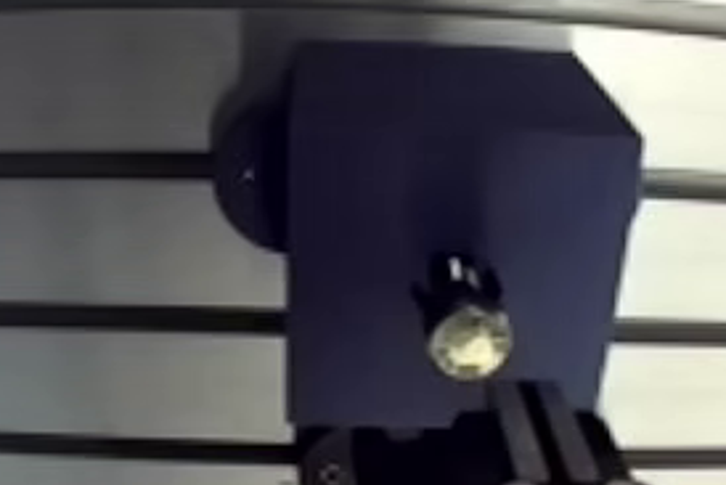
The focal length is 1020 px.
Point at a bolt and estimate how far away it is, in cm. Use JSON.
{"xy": [465, 324], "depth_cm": 20.0}
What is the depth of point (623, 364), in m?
0.314
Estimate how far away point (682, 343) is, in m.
0.313
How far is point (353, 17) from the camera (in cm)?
26.0
